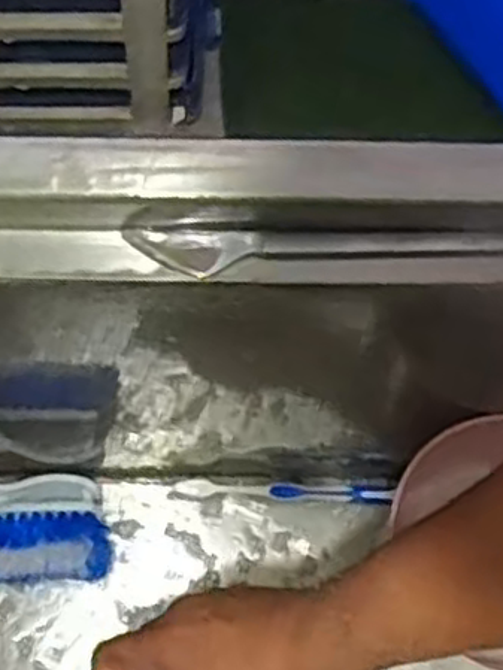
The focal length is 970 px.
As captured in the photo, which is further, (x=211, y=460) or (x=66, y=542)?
(x=211, y=460)

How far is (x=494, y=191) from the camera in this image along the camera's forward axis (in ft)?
1.263

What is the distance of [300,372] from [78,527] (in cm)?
24.7

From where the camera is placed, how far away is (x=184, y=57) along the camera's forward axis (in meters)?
0.603

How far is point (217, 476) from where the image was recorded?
0.762m

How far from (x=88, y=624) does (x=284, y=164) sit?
466 mm

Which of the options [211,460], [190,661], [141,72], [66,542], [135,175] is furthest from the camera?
[211,460]

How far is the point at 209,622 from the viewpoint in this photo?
1.592 feet

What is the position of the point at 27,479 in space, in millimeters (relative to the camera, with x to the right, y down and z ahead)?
(-171, 110, 739)

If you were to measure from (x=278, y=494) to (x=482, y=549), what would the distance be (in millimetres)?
397

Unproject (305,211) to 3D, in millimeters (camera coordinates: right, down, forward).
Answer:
(22, -50, 390)

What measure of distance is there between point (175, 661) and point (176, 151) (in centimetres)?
25.4

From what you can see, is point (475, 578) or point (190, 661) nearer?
point (475, 578)

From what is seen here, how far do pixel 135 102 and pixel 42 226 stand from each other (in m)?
0.284

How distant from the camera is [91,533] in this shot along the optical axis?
2.285 feet

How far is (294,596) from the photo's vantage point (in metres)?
0.494

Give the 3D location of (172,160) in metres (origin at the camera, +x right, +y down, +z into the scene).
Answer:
(-0.031, -0.069, 0.381)

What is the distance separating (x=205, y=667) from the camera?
47.3cm

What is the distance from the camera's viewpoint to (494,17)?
60.7 centimetres

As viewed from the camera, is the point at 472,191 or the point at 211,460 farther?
the point at 211,460

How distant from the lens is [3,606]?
2.396ft

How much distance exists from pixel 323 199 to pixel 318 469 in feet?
1.366

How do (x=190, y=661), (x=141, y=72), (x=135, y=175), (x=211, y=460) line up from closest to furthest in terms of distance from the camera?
(x=135, y=175) < (x=190, y=661) < (x=141, y=72) < (x=211, y=460)
